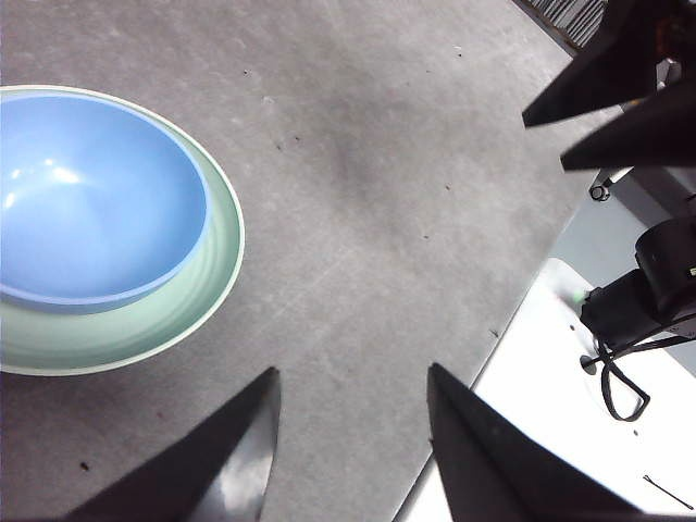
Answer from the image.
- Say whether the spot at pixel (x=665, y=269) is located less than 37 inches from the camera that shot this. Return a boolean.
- True
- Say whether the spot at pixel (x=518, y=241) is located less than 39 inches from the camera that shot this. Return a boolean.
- True
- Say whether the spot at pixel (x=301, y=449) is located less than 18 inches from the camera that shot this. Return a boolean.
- True
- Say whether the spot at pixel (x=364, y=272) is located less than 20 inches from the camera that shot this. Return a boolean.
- True
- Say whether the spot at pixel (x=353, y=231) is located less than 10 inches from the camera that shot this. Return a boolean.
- False
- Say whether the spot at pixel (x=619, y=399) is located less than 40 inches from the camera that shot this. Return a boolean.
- True
